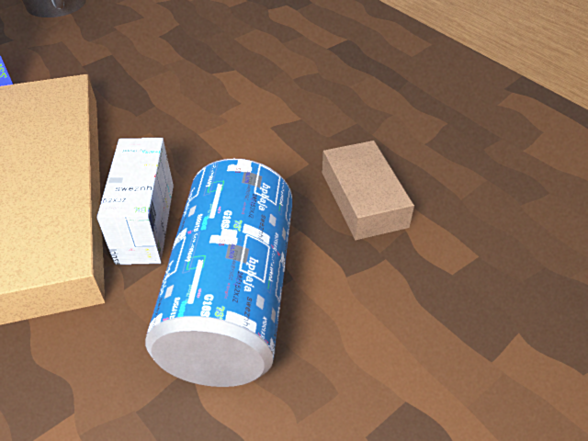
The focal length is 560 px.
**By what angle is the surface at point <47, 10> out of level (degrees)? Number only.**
86

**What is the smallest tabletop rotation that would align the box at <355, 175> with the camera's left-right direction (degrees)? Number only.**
73

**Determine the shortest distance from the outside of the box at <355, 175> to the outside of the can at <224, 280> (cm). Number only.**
4.0

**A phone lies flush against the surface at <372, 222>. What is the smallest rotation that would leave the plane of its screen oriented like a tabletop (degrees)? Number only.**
90

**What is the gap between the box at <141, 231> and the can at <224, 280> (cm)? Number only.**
1.8

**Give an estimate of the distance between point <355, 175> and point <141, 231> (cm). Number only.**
15.0

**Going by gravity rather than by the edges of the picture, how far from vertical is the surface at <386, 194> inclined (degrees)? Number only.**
90

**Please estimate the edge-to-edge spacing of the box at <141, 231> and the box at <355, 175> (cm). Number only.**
11.3

